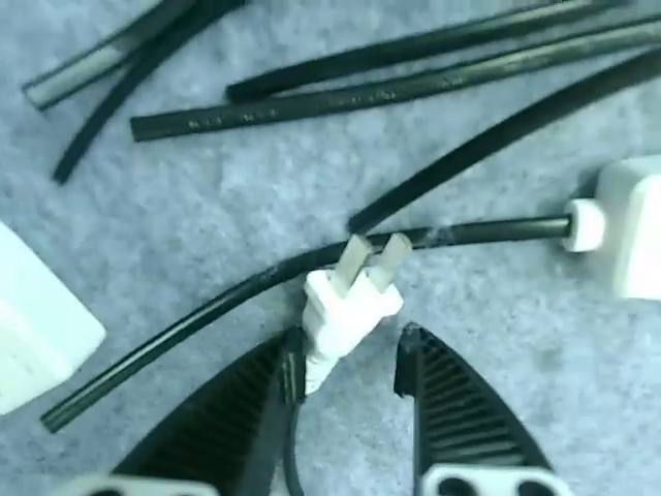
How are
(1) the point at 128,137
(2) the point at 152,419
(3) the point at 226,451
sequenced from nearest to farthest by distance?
1. (3) the point at 226,451
2. (1) the point at 128,137
3. (2) the point at 152,419

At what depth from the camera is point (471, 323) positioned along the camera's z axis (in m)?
0.123

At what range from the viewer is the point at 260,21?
0.311 feet

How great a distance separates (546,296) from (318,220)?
6.1 centimetres

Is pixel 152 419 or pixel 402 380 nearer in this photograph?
pixel 402 380

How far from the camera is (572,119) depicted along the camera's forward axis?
0.331ft

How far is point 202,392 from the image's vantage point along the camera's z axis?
9.8 centimetres

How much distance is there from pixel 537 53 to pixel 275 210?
65 millimetres

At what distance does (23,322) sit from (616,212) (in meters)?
0.135

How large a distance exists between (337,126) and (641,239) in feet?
0.221

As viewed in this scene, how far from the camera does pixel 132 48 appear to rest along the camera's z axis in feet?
0.309

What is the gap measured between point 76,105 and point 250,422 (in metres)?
0.078

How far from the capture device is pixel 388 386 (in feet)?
0.438

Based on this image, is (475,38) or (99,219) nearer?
(475,38)

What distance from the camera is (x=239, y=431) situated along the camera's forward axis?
8.9 centimetres

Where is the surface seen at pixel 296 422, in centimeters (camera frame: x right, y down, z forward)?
(-1.4, 5.2, 14.0)

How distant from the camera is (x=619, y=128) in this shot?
102mm

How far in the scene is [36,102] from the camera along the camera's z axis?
91 millimetres

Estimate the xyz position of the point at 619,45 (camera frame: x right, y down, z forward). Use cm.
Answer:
(5.5, -4.0, 9.2)

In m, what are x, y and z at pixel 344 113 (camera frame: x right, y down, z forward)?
(0.000, -0.030, 0.102)

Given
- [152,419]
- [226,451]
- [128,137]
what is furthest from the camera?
[152,419]
